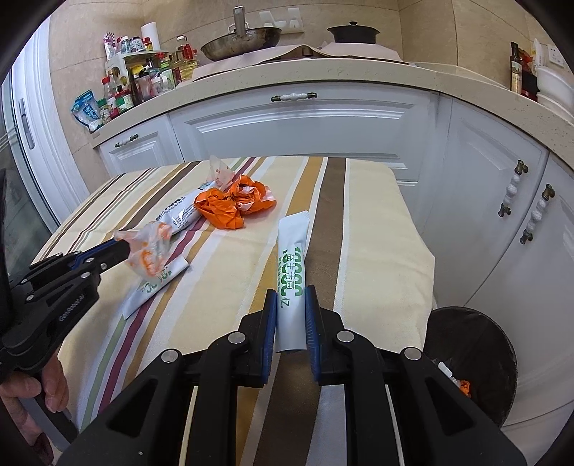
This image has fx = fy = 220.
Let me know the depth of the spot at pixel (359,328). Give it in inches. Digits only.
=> 5.4
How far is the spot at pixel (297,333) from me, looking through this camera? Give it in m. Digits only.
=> 0.107
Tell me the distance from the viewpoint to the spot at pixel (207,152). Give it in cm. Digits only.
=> 62.0
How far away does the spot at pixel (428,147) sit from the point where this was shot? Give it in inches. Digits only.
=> 20.9
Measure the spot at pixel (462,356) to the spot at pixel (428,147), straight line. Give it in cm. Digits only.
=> 57.3
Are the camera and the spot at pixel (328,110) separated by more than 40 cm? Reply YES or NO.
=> YES
